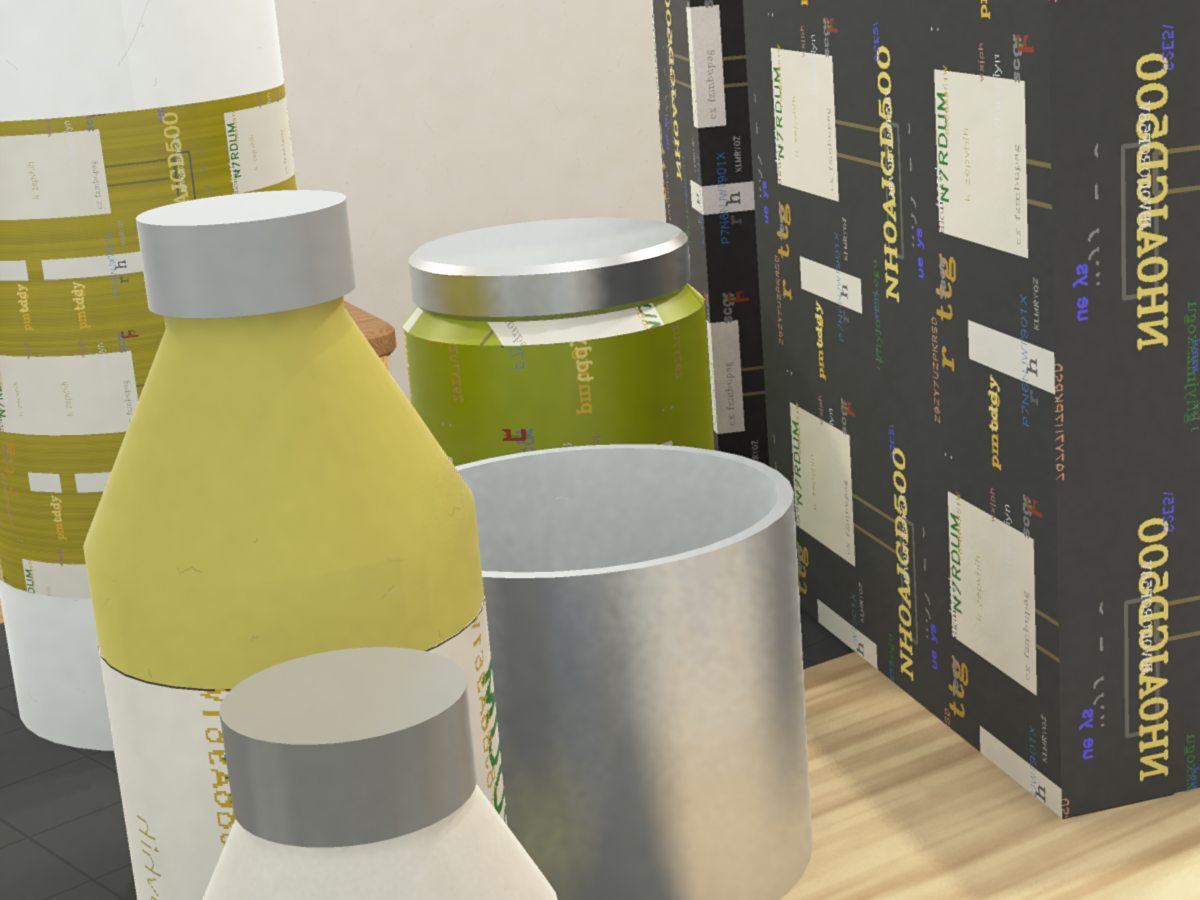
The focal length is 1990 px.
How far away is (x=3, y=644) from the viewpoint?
572mm

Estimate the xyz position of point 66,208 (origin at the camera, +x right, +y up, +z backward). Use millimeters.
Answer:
(-122, 55, -454)

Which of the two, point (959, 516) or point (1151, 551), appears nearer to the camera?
point (1151, 551)

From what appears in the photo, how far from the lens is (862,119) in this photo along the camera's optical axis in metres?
0.46

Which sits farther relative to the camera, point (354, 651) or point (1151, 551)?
point (1151, 551)

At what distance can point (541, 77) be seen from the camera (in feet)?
10.30

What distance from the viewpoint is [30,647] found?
1.626 feet

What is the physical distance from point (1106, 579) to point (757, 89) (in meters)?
0.18

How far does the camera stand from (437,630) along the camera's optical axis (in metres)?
0.29

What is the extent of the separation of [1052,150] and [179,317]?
180mm

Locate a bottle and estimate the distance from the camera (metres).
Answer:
[264,514], 0.273 metres

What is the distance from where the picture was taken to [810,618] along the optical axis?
542 millimetres

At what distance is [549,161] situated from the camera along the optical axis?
317.6cm

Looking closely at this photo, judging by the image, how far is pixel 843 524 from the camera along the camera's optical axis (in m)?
0.51

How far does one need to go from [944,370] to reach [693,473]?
0.06 m

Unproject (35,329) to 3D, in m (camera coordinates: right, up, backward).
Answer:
(-0.132, 0.028, -0.464)

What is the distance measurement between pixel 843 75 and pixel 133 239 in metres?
0.17

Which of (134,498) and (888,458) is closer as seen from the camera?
(134,498)
